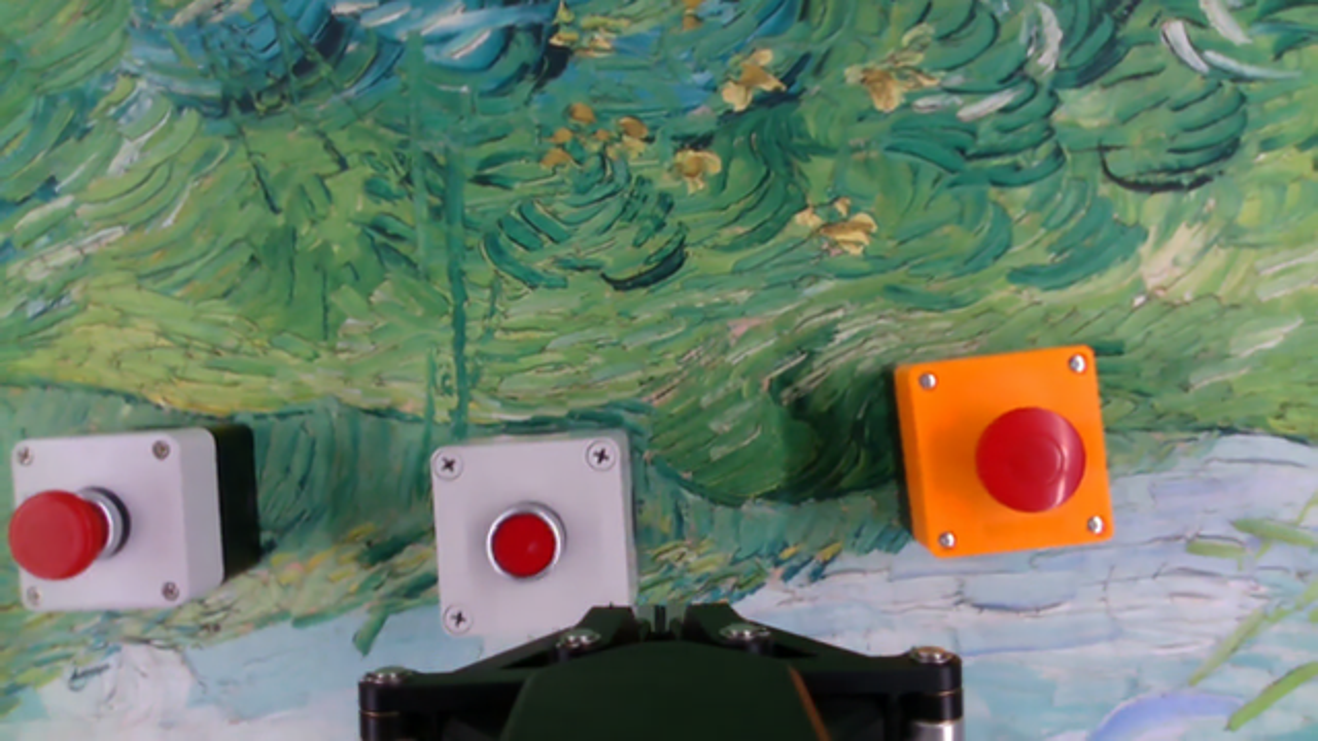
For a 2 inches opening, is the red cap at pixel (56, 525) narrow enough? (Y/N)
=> Y.
